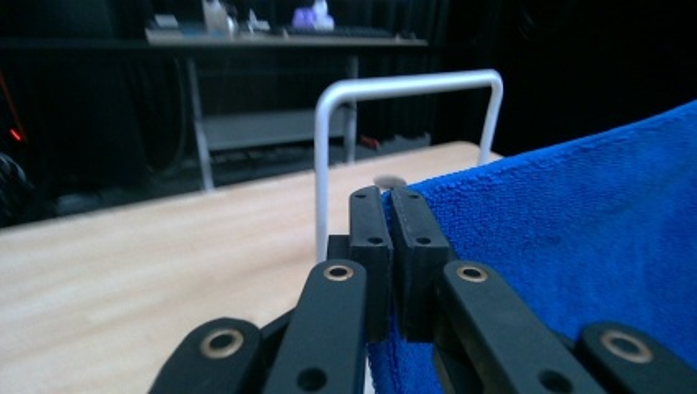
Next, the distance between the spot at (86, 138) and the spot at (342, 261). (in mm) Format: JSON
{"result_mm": 1769}
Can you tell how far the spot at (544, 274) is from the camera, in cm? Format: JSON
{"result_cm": 14.5}
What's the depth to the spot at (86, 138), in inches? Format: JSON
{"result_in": 57.2}
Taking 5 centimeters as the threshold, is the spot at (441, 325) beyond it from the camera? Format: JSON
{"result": true}
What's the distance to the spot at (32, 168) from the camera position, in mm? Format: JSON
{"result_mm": 1496}
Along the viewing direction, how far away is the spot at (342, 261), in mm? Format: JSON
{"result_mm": 74}
